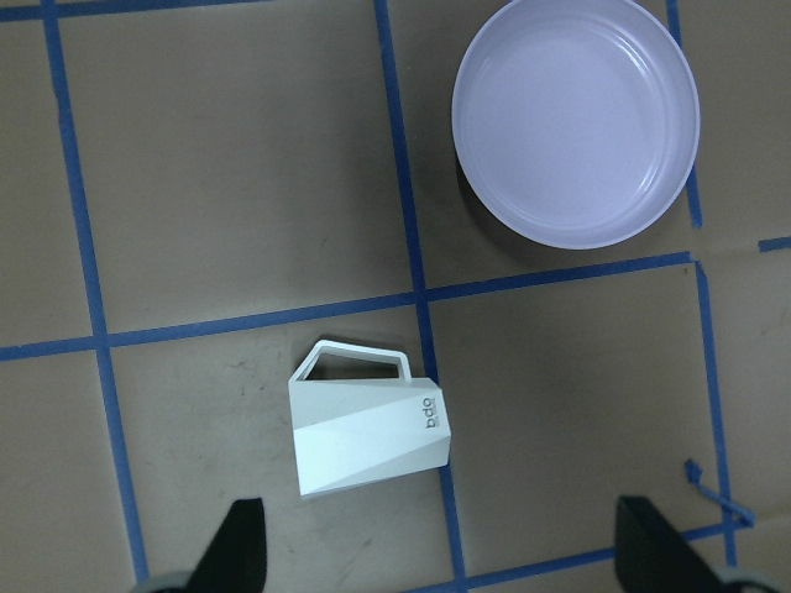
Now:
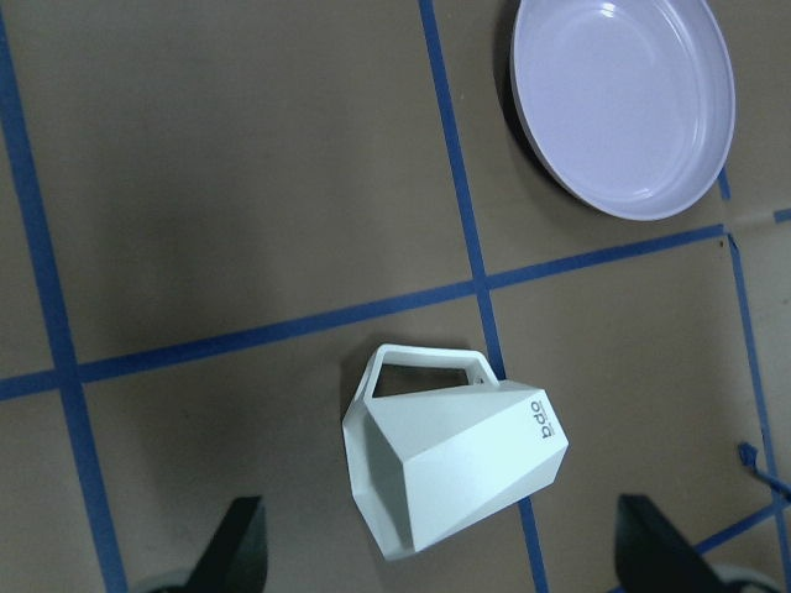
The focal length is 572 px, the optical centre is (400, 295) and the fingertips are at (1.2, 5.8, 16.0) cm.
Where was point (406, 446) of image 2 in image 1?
[301, 419]
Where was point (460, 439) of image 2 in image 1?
[349, 419]
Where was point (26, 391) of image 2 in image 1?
[74, 349]
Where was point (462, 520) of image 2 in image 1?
[343, 479]
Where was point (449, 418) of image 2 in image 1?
[346, 402]
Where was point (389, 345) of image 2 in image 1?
[326, 341]
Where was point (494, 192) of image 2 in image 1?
[440, 218]
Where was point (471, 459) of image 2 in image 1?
[356, 435]
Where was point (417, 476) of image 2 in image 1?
[304, 441]
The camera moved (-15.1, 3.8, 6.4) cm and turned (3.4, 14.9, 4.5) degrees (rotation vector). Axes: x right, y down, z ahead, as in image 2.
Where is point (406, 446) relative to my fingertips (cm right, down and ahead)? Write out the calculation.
Match in image 1: (301, 419)
Lens distortion: small
With the camera's turn undone = (301, 419) rotated by (-3.4, -14.9, -4.5) degrees = (147, 482)
Parallax in x = 147 - 406 = -259 px
Pixels from centre = 147 - 400 = -253 px
Depth = (focal length * move right - pixels from centre * move ahead) / parallax = (572 * (-15.1) - (-253) * 6.4) / (-259) = (-8637.2 - (-1619.2)) / (-259) = -7018 / (-259) = 27.1 cm
Right of the camera = (x - centre x) * depth / focal length = (406 - 400) * 27.1 / 572 = 0.3 cm
Down from the camera = (y - centre y) * depth / focal length = (446 - 295) * 27.1 / 572 = 7.2 cm
From the fingertips = (right, down, depth) - fingertips = (0.3, 7.2, 27.1) - (1.2, 5.8, 16.0) = (-0.9, 1.4, 11.1) cm
Would the fingertips close on that exact spot? no
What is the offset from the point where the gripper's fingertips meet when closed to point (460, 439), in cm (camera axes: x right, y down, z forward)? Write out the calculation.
Match in image 1: (349, 419)
Lens distortion: small
With the camera's turn undone = (349, 419) rotated by (-3.4, -14.9, -4.5) degrees = (202, 474)
Parallax in x = 202 - 460 = -258 px
Pixels from centre = 202 - 400 = -198 px
Depth = (focal length * move right - pixels from centre * move ahead) / parallax = (572 * (-15.1) - (-198) * 6.4) / (-258) = (-8637.2 - (-1267.2)) / (-258) = -7370 / (-258) = 28.6 cm
Right of the camera = (x - centre x) * depth / focal length = (460 - 400) * 28.6 / 572 = 3.0 cm
Down from the camera = (y - centre y) * depth / focal length = (439 - 295) * 28.6 / 572 = 7.2 cm
From the fingertips = (right, down, depth) - fingertips = (3.0, 7.2, 28.6) - (1.2, 5.8, 16.0) = (1.8, 1.4, 12.6) cm
Would the fingertips close on that exact spot? no
